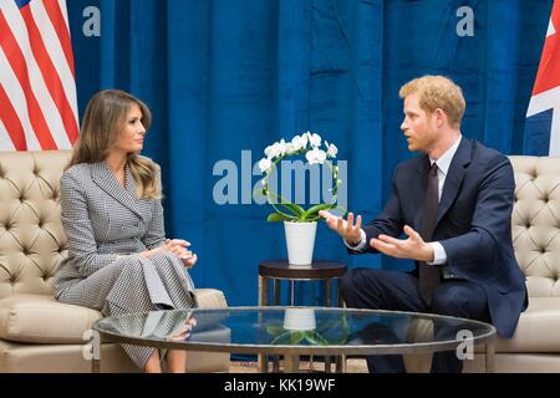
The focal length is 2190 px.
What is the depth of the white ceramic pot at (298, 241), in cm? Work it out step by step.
Endpoints: (300, 222), (300, 266)
Physical span ≈ 19.3 cm
Span in pixels = 266 - 222 = 44 px
Distance from the camera = focal length × physical span / span in pixels = 2190 × 19.3 / 44 = 960.6 cm
